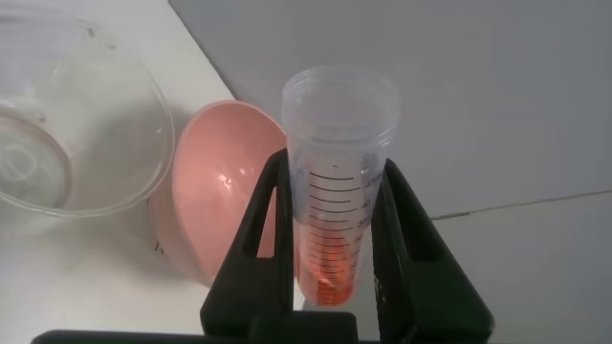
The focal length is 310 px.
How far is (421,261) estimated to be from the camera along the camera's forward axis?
0.08 metres

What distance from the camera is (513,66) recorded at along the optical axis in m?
0.26

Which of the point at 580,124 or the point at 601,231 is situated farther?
the point at 601,231

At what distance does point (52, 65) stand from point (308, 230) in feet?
0.69

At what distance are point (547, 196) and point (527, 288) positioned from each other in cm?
16.3

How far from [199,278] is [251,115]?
0.13 m

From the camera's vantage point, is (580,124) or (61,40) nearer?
(61,40)

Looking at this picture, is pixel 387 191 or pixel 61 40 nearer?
pixel 387 191

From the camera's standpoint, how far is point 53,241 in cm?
18.5

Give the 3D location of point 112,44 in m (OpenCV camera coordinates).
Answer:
(-0.151, -0.103, 0.242)

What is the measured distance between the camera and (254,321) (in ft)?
0.21

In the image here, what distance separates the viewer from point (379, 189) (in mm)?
110

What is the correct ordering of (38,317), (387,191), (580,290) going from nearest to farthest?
1. (387,191)
2. (38,317)
3. (580,290)

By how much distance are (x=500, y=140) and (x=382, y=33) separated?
0.511ft

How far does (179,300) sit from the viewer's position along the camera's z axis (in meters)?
0.24

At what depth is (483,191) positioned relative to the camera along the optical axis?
1.117ft

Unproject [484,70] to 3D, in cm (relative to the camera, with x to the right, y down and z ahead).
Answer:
(15.6, -9.1, 26.6)

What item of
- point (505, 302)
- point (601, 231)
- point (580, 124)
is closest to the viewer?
point (580, 124)

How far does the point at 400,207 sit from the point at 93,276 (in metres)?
0.20

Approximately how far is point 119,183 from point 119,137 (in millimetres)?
36

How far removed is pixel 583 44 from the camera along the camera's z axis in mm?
236

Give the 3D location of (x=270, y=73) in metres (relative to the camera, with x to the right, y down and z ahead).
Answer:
(-0.035, -0.106, 0.321)

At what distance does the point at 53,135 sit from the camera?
19.5cm
